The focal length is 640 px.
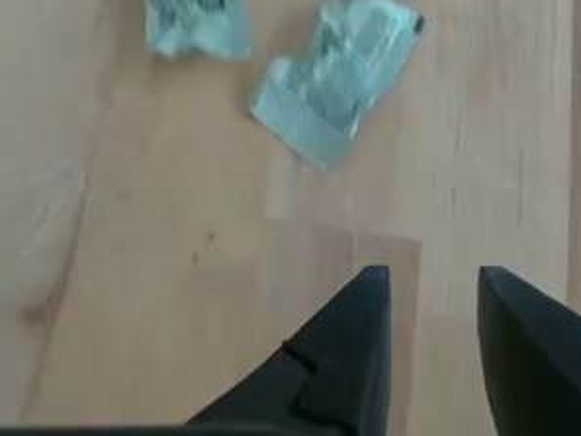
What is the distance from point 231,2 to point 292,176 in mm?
49

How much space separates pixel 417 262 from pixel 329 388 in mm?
108

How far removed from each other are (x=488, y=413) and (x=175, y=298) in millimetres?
85

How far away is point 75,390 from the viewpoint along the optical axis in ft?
0.520

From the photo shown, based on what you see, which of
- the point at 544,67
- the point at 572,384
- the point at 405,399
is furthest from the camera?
the point at 544,67

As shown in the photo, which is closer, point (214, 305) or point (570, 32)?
point (214, 305)

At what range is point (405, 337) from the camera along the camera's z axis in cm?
16.5

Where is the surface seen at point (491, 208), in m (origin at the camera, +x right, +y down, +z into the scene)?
(0.057, -0.003, 0.175)

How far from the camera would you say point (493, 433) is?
0.529 ft

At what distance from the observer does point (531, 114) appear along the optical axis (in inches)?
7.16

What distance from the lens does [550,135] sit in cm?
18.1

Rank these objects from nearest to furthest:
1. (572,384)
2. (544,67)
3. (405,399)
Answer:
1. (572,384)
2. (405,399)
3. (544,67)

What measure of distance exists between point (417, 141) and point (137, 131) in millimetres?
75

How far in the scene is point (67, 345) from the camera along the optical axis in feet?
0.527

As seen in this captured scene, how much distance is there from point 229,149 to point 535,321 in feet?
0.363

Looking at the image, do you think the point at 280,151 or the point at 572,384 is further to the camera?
the point at 280,151

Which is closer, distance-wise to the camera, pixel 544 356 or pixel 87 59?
pixel 544 356

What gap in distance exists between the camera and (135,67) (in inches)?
6.96

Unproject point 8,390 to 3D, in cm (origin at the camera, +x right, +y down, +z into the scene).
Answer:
(-6.3, 3.9, 15.8)

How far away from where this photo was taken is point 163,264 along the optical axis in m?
0.166

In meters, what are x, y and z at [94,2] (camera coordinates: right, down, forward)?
(-0.052, -0.059, 0.180)

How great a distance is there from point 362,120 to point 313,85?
0.056ft

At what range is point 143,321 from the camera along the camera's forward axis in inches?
6.41
